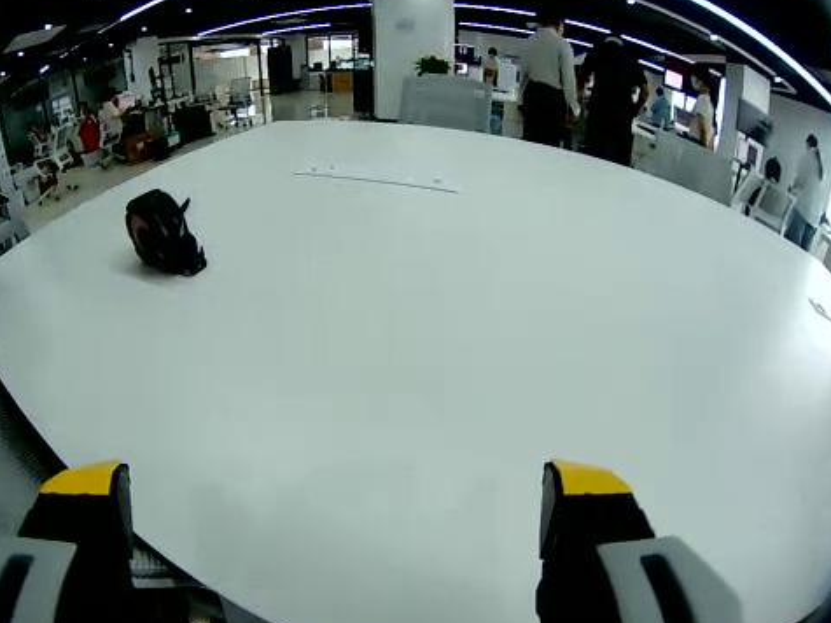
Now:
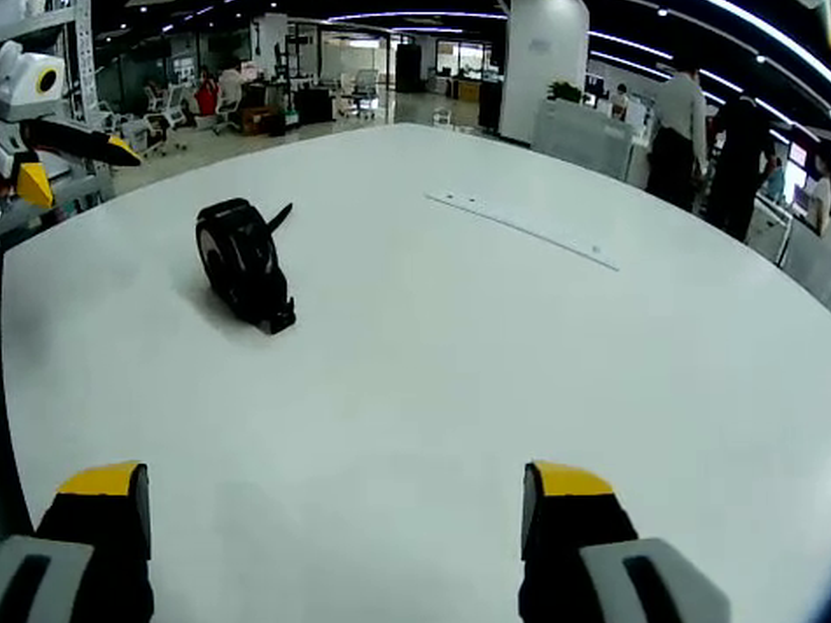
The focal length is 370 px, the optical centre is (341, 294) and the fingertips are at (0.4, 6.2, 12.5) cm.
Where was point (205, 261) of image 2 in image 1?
[136, 241]
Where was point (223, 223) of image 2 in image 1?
[146, 206]
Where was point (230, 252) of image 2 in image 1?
[155, 225]
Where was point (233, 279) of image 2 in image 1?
[160, 243]
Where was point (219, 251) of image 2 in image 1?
[147, 225]
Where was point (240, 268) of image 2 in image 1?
[164, 234]
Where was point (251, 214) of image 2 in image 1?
[165, 198]
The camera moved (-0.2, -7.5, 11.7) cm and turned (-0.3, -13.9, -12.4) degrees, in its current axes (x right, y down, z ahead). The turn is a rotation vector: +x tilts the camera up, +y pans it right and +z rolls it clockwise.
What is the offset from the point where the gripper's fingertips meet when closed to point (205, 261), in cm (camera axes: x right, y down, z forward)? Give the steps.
In image 1: (136, 241)
Lens distortion: too large to triangulate
Estimated depth ~ 31.6 cm
Right of the camera ~ -12.2 cm
Down from the camera ~ -2.9 cm
Offset = (right, down, depth) - fingertips = (-12.2, -2.9, 31.6) - (0.4, 6.2, 12.5) = (-12.6, -9.1, 19.1) cm
Between the fingers? no
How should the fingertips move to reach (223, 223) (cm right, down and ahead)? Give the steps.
In image 1: (146, 206)
Lens distortion: too large to triangulate
Estimated depth ~ 27.6 cm
Right of the camera ~ -9.3 cm
Down from the camera ~ -5.6 cm
Offset = (right, down, depth) - fingertips = (-9.3, -5.6, 27.6) - (0.4, 6.2, 12.5) = (-9.7, -11.8, 15.1) cm
Between the fingers? no
